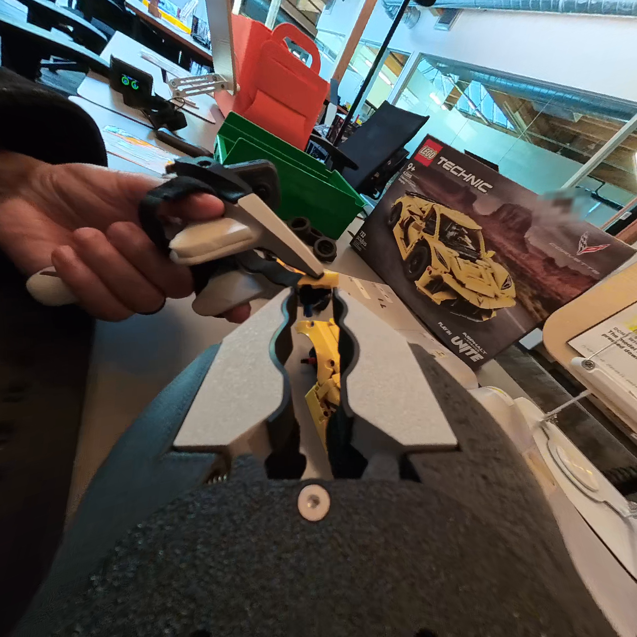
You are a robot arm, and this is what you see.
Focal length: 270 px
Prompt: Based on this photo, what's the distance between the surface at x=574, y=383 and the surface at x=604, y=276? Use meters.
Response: 3.678 m

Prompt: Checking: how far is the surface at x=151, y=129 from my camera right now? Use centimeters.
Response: 54.6 cm

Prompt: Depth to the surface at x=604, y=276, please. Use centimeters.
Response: 36.3 cm

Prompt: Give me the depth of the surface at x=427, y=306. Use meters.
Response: 0.519 m

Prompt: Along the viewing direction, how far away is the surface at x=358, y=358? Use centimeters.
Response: 8.8 cm

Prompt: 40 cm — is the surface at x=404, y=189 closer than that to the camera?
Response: no

